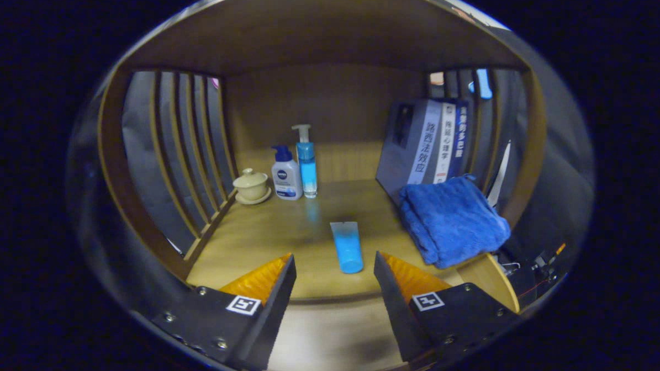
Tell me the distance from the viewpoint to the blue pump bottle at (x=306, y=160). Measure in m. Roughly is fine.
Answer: 0.38 meters.
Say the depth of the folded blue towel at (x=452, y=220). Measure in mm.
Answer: 217 millimeters.
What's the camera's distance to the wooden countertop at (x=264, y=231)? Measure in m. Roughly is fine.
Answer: 0.31 meters.
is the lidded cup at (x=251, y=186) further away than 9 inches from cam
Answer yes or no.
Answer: Yes.
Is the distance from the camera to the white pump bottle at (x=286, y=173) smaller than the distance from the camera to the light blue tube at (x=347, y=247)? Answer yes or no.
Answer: No.
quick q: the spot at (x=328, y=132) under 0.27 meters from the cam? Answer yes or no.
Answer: No.
